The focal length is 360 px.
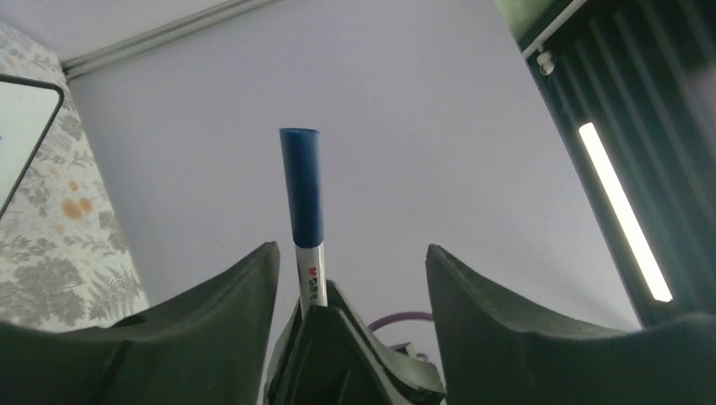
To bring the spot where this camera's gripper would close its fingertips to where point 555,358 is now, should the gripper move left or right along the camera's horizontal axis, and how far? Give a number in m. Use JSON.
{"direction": "right", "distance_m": 0.031}

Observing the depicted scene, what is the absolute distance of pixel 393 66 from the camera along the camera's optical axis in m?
0.826

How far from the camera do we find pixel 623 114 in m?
2.135

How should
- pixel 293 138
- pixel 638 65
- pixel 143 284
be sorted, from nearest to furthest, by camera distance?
1. pixel 293 138
2. pixel 143 284
3. pixel 638 65

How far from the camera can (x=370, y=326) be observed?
2.552 ft

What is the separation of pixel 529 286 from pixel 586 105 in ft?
6.606

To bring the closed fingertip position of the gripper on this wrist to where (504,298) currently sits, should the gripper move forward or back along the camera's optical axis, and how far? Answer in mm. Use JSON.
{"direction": "back", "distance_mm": 59}

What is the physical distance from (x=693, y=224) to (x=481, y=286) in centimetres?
259.2

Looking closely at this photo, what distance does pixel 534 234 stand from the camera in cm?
80.7

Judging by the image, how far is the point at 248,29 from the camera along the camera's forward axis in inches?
32.35

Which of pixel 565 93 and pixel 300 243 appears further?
pixel 565 93

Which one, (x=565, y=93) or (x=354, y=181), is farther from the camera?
(x=565, y=93)

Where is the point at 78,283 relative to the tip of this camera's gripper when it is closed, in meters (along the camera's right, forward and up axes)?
(-0.433, 0.405, -0.100)

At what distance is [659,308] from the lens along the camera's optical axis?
2352 mm

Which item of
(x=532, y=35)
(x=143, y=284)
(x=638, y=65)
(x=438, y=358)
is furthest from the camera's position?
(x=532, y=35)

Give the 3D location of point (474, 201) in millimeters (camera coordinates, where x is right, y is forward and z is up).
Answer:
(255, 809, 12)

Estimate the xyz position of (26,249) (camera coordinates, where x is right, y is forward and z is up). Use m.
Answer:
(-0.456, 0.492, -0.059)

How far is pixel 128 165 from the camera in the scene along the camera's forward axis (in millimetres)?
788

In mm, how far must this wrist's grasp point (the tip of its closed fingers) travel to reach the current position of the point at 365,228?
651

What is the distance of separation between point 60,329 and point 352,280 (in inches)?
19.45

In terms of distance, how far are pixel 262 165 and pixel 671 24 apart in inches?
82.37

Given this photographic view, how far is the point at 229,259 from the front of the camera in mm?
782

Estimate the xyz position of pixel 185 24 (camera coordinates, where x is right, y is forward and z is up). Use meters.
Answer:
(-0.388, 0.800, 0.406)

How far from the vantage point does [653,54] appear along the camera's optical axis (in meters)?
1.851

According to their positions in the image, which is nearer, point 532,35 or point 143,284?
point 143,284

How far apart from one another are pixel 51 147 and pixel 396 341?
73.9 cm

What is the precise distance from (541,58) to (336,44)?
212.3 cm
